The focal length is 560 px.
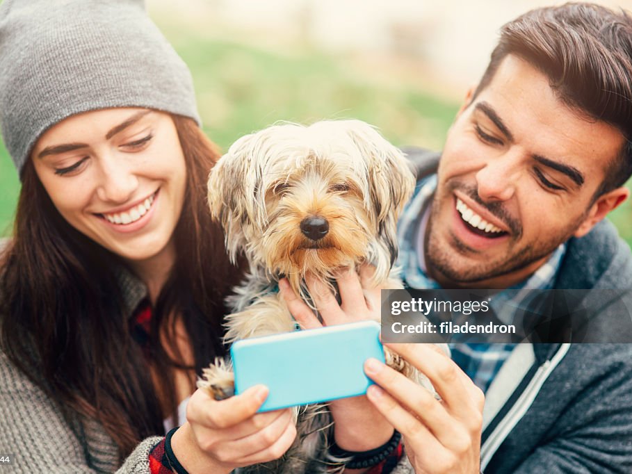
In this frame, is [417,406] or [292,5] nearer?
[417,406]

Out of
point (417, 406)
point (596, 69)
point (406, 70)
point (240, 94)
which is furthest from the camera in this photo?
point (406, 70)

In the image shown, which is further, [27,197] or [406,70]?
[406,70]

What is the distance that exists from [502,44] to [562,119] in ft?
1.76

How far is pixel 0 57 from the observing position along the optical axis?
9.16ft

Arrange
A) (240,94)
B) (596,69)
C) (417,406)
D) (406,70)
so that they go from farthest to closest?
1. (406,70)
2. (240,94)
3. (596,69)
4. (417,406)

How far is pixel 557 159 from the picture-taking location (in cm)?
264

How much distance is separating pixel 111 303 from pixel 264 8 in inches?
282

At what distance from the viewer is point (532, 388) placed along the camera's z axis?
9.19ft

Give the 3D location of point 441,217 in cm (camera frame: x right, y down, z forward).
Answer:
(68, -10, 303)

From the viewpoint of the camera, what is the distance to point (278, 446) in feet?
6.84

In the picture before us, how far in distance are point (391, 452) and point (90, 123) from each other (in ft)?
6.87

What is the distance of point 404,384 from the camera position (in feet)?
6.76

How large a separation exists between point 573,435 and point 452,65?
20.5 ft

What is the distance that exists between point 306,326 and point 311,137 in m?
0.89

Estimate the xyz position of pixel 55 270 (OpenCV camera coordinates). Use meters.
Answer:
(-1.38, 0.18, 2.95)

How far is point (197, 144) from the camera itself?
9.67 feet

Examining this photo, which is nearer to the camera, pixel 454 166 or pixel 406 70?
pixel 454 166

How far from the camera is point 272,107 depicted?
7031mm

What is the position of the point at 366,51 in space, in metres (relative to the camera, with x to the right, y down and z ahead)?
(0.80, -2.96, 8.91)

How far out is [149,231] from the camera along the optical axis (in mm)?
2812

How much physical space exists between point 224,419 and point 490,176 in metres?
1.65

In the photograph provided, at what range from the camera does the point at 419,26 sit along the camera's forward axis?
8646 millimetres
